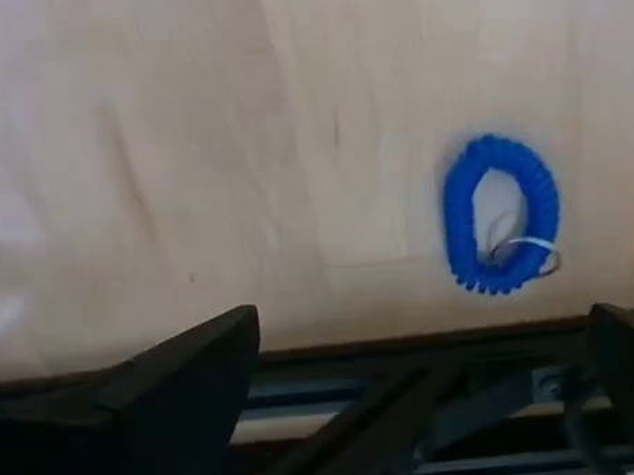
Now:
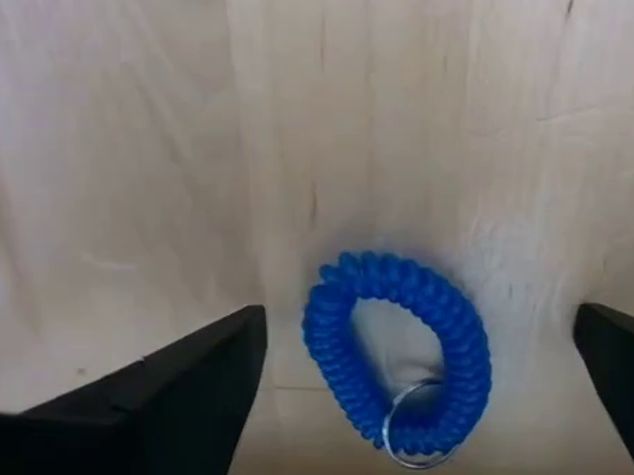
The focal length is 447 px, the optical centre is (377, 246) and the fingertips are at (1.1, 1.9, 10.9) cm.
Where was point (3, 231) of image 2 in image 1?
[131, 183]
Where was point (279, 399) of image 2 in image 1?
[330, 276]
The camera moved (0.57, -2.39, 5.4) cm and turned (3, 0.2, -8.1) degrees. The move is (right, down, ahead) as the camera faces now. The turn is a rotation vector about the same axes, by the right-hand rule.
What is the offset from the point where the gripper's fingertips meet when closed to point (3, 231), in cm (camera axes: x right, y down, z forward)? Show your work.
Match in image 1: (131, 183)
Lens distortion: small
With the camera's turn undone = (131, 183) rotated by (-3, -0.2, 8.1) degrees = (141, 173)
Shift in x = 141 - 3 = 138 px
Pixels from centre = 141 - 377 = -236 px
Depth = (focal length * move right - pixels from centre * move ahead) / shift = (447 * 0.57 - (-236) * 5.4) / 138 = (254.79 - (-1274.4)) / 138 = 1529.19 / 138 = 11.1 cm
Right of the camera = (x - centre x) * depth / focal length = (3 - 377) * 11.1 / 447 = -9.3 cm
Down from the camera = (y - centre y) * depth / focal length = (231 - 246) * 11.1 / 447 = -0.4 cm
From the fingertips = (right, down, depth) - fingertips = (-9.3, -0.4, 11.1) - (1.1, 1.9, 10.9) = (-10.4, -2.3, 0.2) cm
Between the fingers? no
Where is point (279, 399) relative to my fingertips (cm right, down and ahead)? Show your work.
Match in image 1: (330, 276)
Lens distortion: small
With the camera's turn undone = (330, 276) rotated by (-3, -0.2, 8.1) degrees = (323, 292)
Shift in y = 292 - 399 = -107 px
Pixels from centre = 292 - 246 = 46 px
Depth = (focal length * move down - pixels from centre * move ahead) / shift = (447 * (-2.39) - 46 * 5.4) / (-107) = (-1068.33 - 248.4) / (-107) = -1316.73 / (-107) = 12.3 cm
Right of the camera = (x - centre x) * depth / focal length = (279 - 377) * 12.3 / 447 = -2.7 cm
Down from the camera = (y - centre y) * depth / focal length = (399 - 246) * 12.3 / 447 = 4.2 cm
From the fingertips = (right, down, depth) - fingertips = (-2.7, 4.2, 12.3) - (1.1, 1.9, 10.9) = (-3.8, 2.3, 1.4) cm
Between the fingers? no
